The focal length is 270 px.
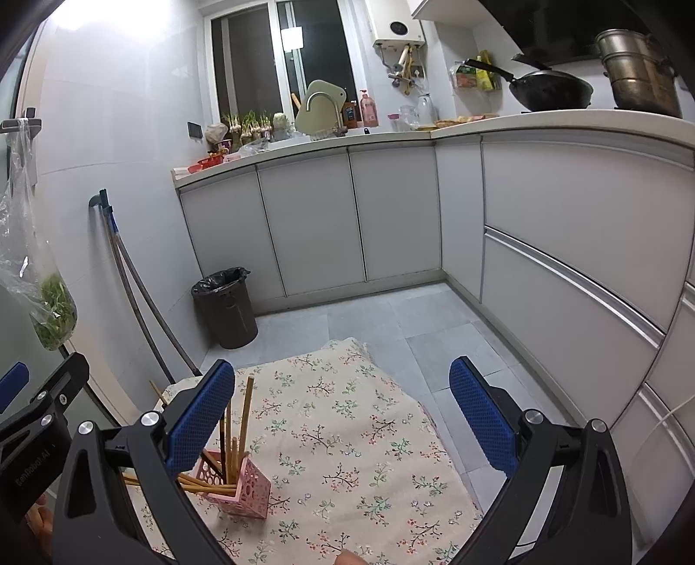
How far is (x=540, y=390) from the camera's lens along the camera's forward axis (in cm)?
63.1

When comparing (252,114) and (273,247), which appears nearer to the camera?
(273,247)

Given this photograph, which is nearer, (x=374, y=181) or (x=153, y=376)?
(x=153, y=376)

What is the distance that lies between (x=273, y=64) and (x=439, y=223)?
158.3cm

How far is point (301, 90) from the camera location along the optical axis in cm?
146.5

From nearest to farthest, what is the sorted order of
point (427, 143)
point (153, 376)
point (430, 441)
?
point (430, 441), point (153, 376), point (427, 143)

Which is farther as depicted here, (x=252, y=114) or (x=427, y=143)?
(x=252, y=114)

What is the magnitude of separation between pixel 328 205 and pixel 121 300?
2.983 ft

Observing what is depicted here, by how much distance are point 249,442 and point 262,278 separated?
0.95 m

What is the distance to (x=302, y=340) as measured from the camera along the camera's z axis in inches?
44.45

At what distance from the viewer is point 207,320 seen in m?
1.09

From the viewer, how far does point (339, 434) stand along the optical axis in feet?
1.31

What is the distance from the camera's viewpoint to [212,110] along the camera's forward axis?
1395 millimetres

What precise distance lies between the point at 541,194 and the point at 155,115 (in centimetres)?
147.6

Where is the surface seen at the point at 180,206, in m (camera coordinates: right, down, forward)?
(-0.765, -0.383, 1.052)

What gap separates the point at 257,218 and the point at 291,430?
961 millimetres

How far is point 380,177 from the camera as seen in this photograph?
3.660ft

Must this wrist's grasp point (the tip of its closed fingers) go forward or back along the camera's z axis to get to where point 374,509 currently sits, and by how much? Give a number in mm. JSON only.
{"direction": "forward", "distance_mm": 145}

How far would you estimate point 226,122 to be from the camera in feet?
4.67

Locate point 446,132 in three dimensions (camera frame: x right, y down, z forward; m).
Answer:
(0.417, -0.622, 0.884)

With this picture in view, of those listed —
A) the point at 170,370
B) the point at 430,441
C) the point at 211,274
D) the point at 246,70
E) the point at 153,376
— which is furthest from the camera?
the point at 246,70

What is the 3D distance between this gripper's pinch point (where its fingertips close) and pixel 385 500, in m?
0.31

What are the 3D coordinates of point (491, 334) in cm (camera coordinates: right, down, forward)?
(59.2, 18.5, 93.8)

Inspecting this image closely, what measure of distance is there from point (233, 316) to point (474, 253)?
103.0 centimetres

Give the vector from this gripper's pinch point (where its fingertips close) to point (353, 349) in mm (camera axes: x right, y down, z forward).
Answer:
(23, 107, 477)

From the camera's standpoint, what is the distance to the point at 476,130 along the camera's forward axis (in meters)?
0.69

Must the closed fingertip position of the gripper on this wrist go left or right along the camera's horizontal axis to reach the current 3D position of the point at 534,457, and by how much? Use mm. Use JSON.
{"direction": "right", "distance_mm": 50}
